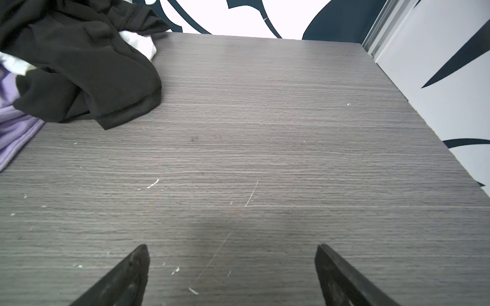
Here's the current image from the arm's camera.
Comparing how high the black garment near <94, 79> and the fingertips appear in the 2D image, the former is higher.
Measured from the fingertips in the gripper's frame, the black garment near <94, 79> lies 5.6 inches left, 2.9 inches up and 5.2 inches forward.
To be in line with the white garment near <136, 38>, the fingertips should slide 5.9 inches left.
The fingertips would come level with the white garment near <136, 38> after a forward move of 10.2 inches.
